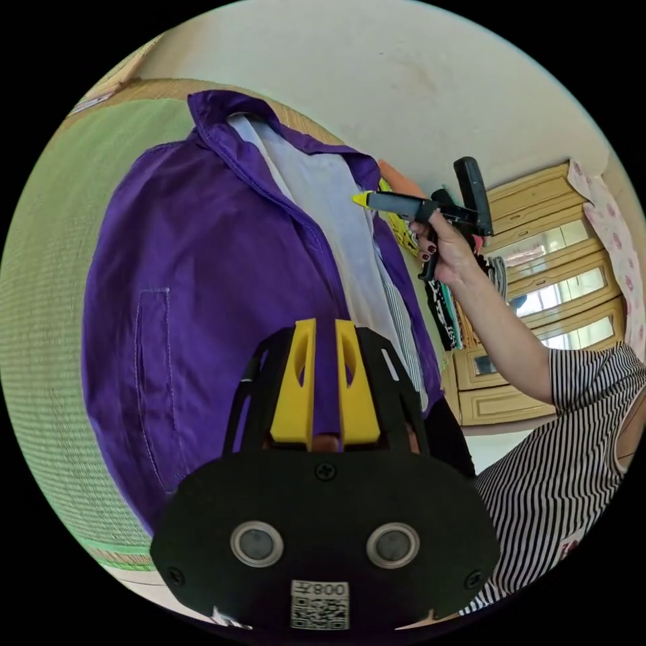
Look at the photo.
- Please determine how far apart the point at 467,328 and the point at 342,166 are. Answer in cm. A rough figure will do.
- Straight line: 63 cm.
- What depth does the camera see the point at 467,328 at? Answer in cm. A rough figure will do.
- Roughly 56 cm.
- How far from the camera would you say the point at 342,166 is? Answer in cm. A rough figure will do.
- It's 32 cm away.
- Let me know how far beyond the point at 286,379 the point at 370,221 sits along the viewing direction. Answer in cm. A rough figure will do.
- Something like 26 cm.
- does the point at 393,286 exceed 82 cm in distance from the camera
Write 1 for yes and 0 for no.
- 0
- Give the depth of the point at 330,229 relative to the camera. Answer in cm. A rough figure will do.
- Estimated at 27 cm.
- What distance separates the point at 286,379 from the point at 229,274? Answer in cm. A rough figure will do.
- My estimate is 13 cm.
